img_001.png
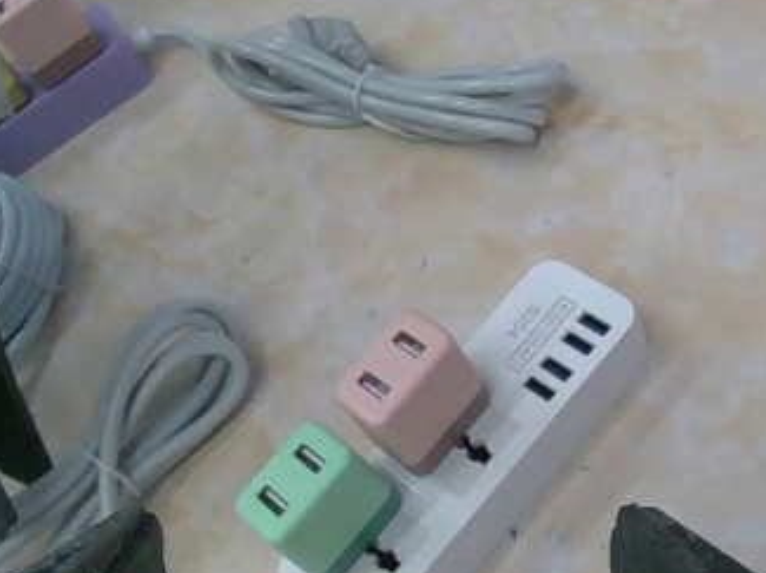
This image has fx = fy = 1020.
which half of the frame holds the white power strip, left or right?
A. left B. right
B. right
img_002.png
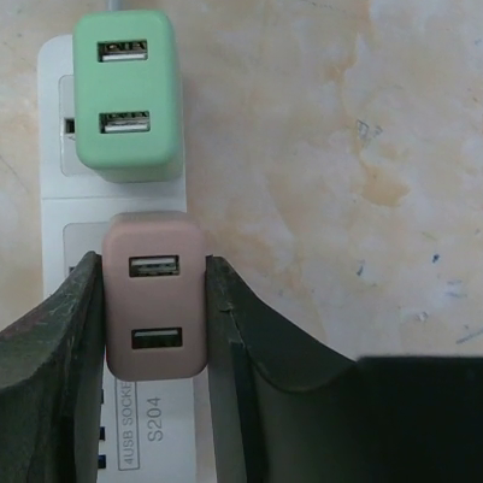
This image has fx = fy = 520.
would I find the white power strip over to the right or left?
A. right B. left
B. left
